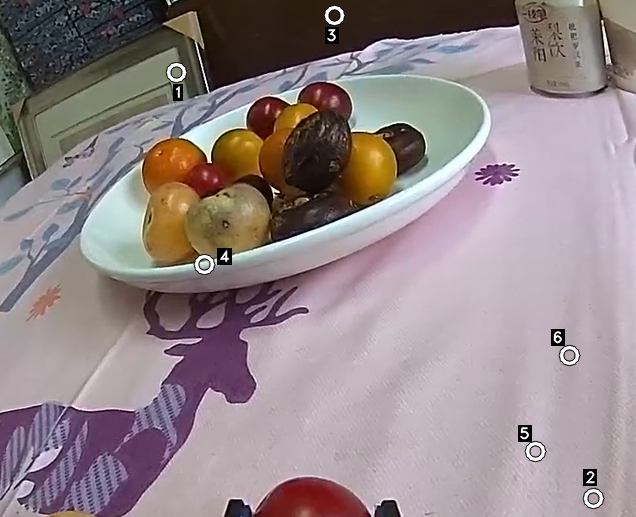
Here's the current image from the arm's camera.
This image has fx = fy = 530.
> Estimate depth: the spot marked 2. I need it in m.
0.123 m
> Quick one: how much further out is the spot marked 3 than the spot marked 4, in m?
0.898 m
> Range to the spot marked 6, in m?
0.170 m
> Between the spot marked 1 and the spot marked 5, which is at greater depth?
the spot marked 1
